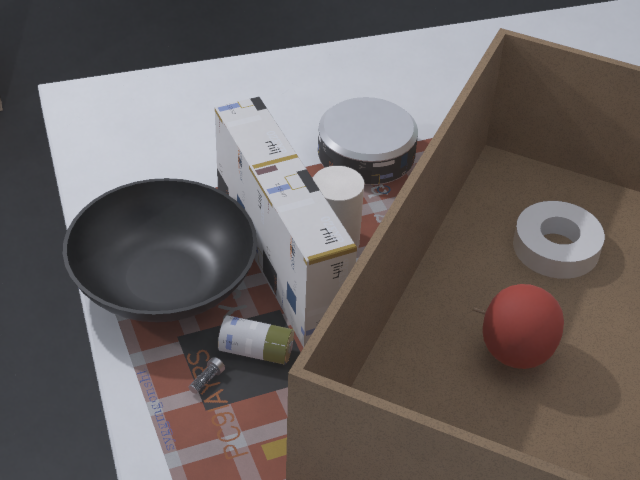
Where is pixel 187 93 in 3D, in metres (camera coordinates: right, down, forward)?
(-0.122, -0.135, 1.051)

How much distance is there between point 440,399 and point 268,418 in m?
0.122

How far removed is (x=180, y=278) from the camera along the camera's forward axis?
0.879 meters

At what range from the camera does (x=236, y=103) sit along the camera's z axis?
89.4 cm

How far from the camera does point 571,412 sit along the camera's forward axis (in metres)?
0.801

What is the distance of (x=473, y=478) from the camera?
2.159 feet

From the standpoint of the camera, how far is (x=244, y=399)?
803 millimetres

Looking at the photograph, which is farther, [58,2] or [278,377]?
[58,2]

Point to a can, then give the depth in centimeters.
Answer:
[368, 139], 95.7 centimeters

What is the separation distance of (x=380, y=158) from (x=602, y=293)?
0.689 feet

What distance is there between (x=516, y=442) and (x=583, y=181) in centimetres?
28.7

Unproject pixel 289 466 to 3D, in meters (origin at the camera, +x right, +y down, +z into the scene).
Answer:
(-0.020, 0.146, 0.734)

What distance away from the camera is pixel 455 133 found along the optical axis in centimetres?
86.7

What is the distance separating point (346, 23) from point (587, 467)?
1.699 metres

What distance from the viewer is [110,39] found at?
2284 mm

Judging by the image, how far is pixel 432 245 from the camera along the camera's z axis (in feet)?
3.003

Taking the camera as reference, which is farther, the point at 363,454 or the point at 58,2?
the point at 58,2

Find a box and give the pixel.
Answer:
(283, 213)

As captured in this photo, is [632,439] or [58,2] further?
[58,2]
